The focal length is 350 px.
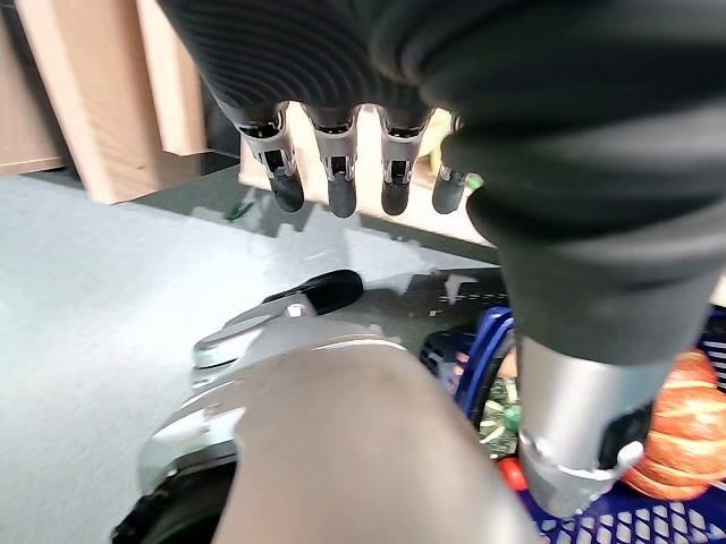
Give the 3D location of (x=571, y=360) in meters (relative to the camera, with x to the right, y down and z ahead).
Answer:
(0.037, 0.013, 0.066)

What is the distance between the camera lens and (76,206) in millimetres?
587

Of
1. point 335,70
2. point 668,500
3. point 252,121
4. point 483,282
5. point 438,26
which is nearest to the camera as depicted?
point 438,26

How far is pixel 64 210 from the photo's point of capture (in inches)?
22.99

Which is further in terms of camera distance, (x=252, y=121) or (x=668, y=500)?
(x=668, y=500)

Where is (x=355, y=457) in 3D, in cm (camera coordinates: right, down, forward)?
(-0.5, 5.1, 11.1)

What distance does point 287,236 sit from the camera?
637 mm

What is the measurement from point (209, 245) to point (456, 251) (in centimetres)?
45.5

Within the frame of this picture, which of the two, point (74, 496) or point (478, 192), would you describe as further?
point (74, 496)

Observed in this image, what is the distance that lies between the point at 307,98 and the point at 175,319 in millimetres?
638

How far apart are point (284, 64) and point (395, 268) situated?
604 millimetres

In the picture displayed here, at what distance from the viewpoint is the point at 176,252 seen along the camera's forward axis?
0.613 meters

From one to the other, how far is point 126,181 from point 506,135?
253 millimetres

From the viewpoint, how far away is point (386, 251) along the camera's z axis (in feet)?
2.181

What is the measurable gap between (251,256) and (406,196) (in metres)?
0.510

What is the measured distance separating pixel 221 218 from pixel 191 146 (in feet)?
1.380

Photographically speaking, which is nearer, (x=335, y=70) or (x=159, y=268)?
(x=335, y=70)

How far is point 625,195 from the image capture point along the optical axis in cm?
4.5

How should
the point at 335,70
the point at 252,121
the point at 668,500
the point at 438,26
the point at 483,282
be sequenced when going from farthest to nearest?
the point at 483,282
the point at 668,500
the point at 252,121
the point at 335,70
the point at 438,26

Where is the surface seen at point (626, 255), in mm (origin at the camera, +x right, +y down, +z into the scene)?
(35, -5, 49)

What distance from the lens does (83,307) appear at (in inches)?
23.52

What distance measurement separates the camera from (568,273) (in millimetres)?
55

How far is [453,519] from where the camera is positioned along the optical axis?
9.5cm
